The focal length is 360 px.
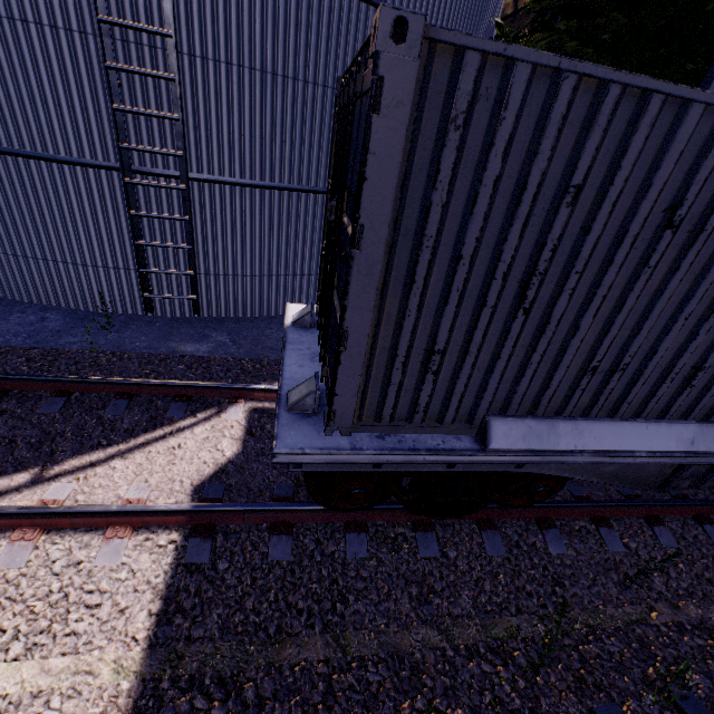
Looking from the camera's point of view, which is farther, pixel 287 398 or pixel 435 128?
pixel 287 398

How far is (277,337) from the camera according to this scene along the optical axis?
7566 millimetres

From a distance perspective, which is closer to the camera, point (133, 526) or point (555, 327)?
point (555, 327)

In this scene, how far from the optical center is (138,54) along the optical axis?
5449 millimetres

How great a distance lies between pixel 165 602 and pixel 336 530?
1637mm

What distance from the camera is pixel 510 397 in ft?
10.1

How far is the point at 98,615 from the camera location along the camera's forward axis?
9.75 ft

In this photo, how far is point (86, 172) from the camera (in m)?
6.13

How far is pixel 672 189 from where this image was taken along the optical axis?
2.32m

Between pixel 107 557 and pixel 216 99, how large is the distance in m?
6.73

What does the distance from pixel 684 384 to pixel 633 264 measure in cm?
153

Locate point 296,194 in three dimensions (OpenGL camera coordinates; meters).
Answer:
(-1.24, 3.30, -7.27)

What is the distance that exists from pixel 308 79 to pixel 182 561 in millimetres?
7529

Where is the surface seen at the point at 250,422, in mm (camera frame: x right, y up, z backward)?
(-1511, -925, -5062)

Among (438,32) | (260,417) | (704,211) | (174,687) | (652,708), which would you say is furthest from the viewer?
(260,417)

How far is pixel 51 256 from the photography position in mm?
6820

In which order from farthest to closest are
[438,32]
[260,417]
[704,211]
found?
[260,417] → [704,211] → [438,32]

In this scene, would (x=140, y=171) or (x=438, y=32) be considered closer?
(x=438, y=32)

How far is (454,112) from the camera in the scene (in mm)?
1917

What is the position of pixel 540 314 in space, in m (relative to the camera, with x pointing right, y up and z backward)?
(1.39, 0.32, -2.70)

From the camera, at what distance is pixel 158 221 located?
668 cm

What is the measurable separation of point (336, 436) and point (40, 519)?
2.99 metres

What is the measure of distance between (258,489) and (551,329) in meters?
3.45
